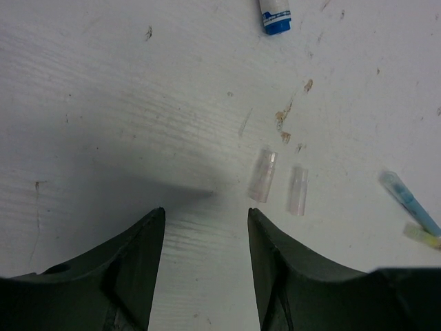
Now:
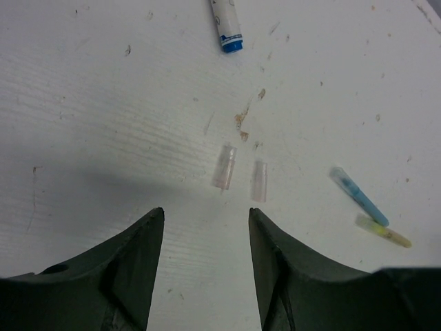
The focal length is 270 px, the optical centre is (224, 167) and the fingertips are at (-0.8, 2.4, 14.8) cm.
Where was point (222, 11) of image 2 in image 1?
out of view
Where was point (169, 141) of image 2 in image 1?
[198, 145]
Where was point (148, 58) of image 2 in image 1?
[173, 43]
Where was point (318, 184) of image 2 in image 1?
[366, 191]
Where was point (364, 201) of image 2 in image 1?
[416, 209]
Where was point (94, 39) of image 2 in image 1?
[105, 19]
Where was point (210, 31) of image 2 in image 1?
[250, 7]
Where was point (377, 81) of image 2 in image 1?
out of view
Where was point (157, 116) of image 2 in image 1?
[183, 115]
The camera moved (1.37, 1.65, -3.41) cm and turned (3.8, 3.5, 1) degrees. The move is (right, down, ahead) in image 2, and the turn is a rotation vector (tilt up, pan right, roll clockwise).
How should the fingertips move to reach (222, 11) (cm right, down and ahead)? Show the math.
Same point in image 1: out of view, so can't triangulate
Estimated depth ≈ 18.3 cm
Right of the camera = (x - centre x) × depth / focal length = (222 - 224) × 18.3 / 270 = -0.1 cm
Down from the camera = (y - centre y) × depth / focal length = (11 - 167) × 18.3 / 270 = -10.6 cm
From the fingertips = (right, down, depth) - fingertips = (-0.1, -10.6, 18.3) - (-0.8, 2.4, 14.8) = (0.7, -13.0, 3.5) cm
Between the fingers? no
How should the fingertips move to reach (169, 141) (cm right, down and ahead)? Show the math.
Same point in image 1: (198, 145)
Lens distortion: small
Without the rotation = (198, 145) rotated by (-3.8, -3.5, -1) degrees = (181, 163)
Shift in y = 163 - 141 = 22 px
Pixels from centre = 163 - 167 = -4 px
Depth = (focal length × move down - pixels from centre × move ahead) / shift = (270 × 1.65 - (-4) × (-3.41)) / 22 = (445.5 - 13.64) / 22 = 431.86 / 22 = 19.6 cm
Right of the camera = (x - centre x) × depth / focal length = (169 - 224) × 19.6 / 270 = -4.0 cm
Down from the camera = (y - centre y) × depth / focal length = (141 - 167) × 19.6 / 270 = -1.9 cm
From the fingertips = (right, down, depth) - fingertips = (-4.0, -1.9, 19.6) - (-0.8, 2.4, 14.8) = (-3.2, -4.3, 4.8) cm
Between the fingers? no
